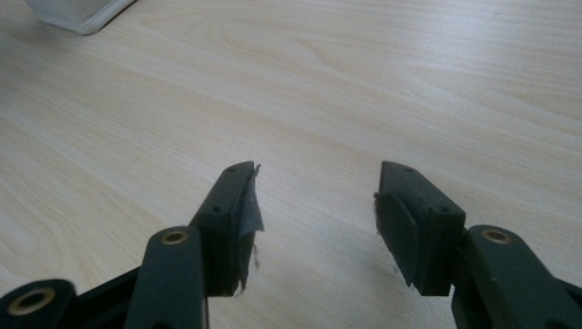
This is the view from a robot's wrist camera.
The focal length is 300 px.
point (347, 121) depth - 16.6 cm.
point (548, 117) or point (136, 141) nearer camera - Point (548, 117).
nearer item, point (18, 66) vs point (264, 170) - Point (264, 170).
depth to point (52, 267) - 15.1 cm.
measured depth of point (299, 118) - 17.3 cm.
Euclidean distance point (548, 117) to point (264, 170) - 14.3 cm.
